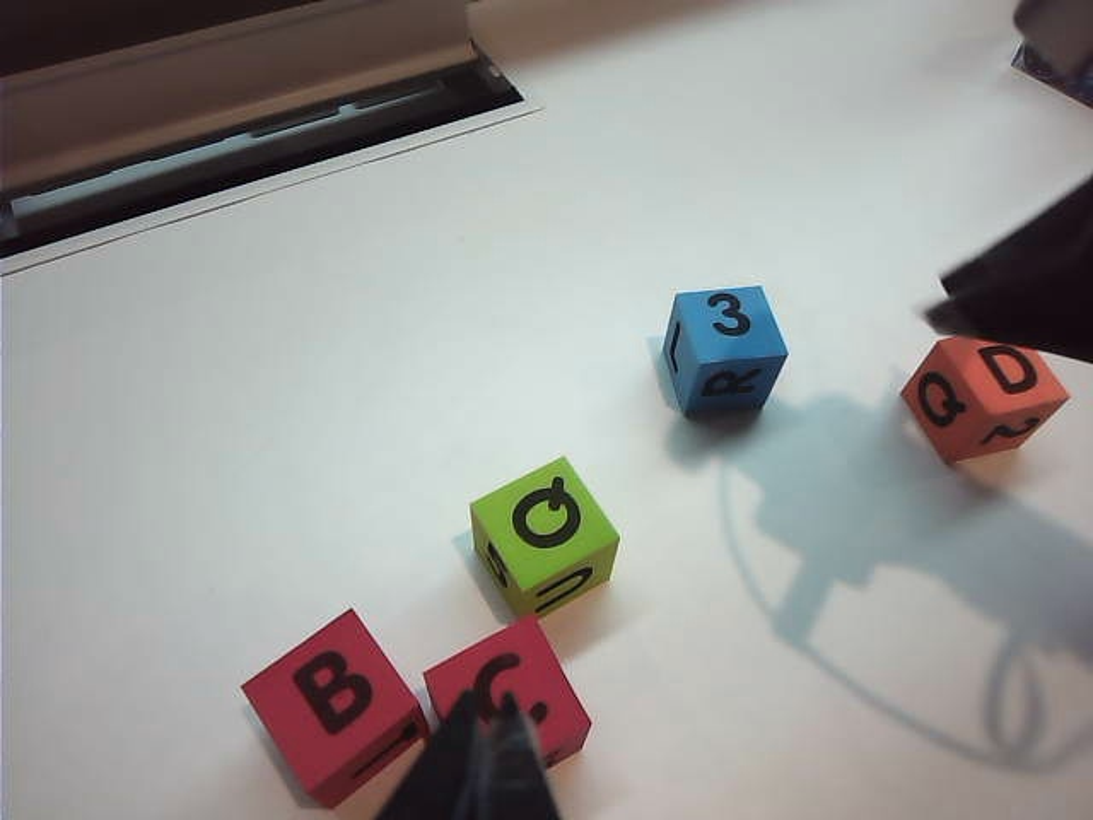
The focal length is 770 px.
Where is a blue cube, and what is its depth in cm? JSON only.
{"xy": [726, 351], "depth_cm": 41.3}
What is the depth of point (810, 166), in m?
0.581
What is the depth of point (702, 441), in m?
0.441
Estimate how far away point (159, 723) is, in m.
0.345
